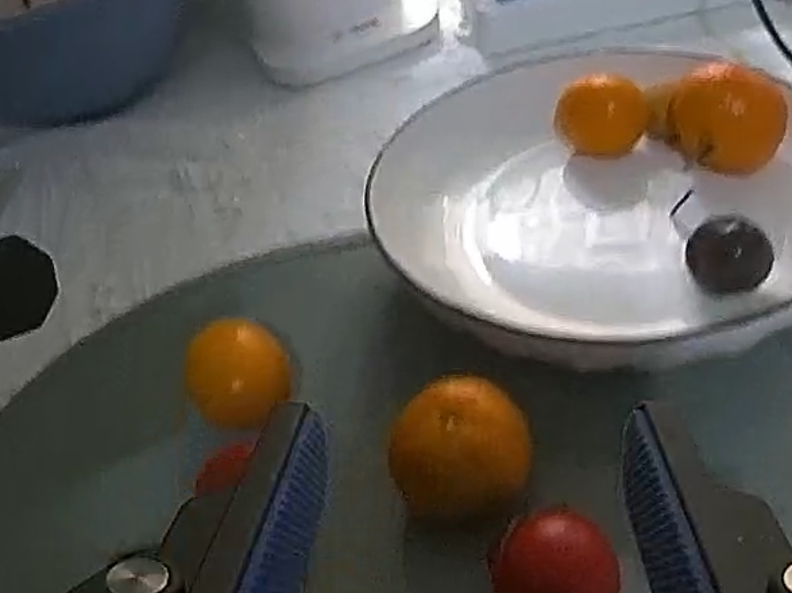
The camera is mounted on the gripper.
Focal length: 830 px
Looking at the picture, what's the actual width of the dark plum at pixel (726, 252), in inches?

1

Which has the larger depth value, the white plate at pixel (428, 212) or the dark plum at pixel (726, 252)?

white plate

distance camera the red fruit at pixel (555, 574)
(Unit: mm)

174

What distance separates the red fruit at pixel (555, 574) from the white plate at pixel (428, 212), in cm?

16

